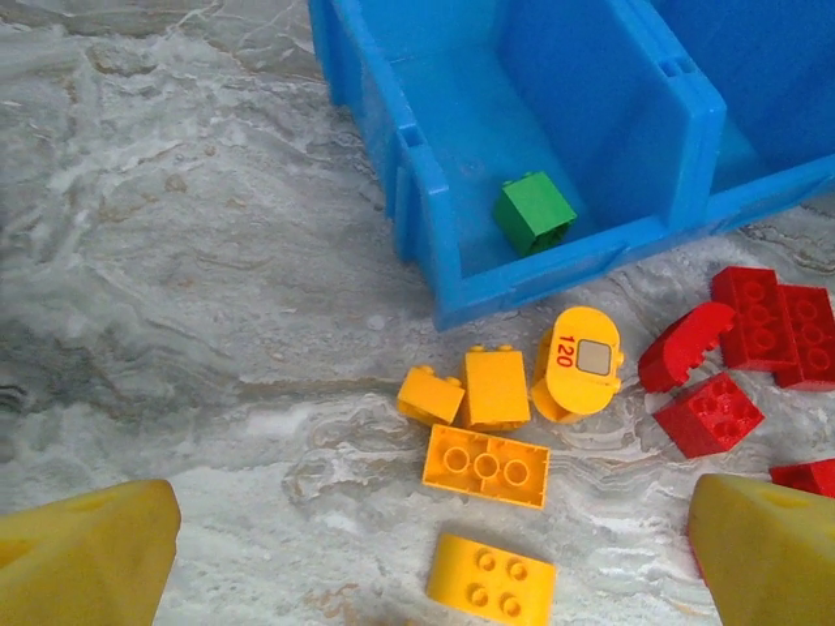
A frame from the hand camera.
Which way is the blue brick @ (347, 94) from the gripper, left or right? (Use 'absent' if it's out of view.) absent
Where in the image do you see a single green cube brick, and how far from the camera (in cm)? (Use 'absent' if it's out of view.) (534, 211), 31.3 centimetres
